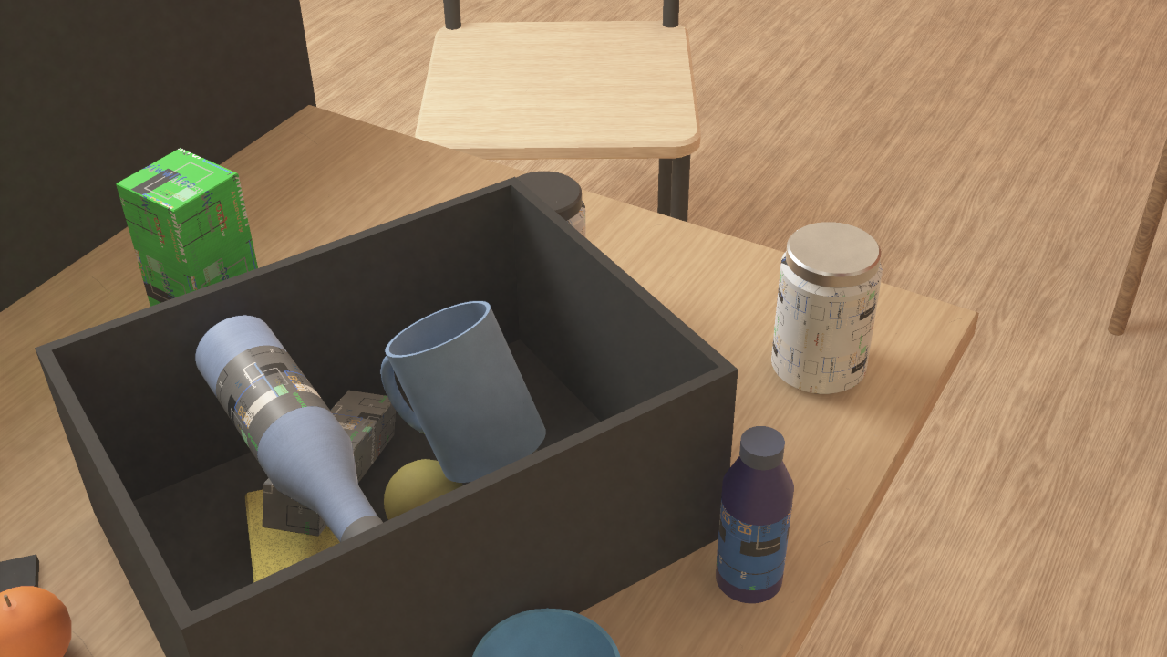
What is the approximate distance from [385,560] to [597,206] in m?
0.642

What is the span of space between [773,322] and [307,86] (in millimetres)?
654

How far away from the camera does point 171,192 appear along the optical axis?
1017mm

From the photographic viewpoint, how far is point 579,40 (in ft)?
7.357

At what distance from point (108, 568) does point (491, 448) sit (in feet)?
1.037

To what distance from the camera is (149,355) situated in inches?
38.64

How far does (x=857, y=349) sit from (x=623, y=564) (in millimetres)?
297

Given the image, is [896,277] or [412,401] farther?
[896,277]

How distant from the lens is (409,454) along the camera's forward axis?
1.083 meters

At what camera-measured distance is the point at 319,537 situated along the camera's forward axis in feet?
3.173

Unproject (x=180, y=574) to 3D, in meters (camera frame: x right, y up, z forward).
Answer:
(-0.304, -0.185, 0.986)

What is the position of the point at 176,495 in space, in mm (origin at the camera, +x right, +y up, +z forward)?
(-327, -134, 1051)

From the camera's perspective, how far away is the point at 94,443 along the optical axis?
857 millimetres

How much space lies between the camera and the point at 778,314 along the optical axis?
1.122 m

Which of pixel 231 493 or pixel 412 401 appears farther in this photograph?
pixel 231 493

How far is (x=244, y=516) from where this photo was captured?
1032 mm

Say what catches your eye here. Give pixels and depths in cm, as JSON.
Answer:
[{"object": "bottle", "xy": [284, 422], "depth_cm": 88.2}, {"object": "mug", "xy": [463, 391], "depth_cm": 92.3}]
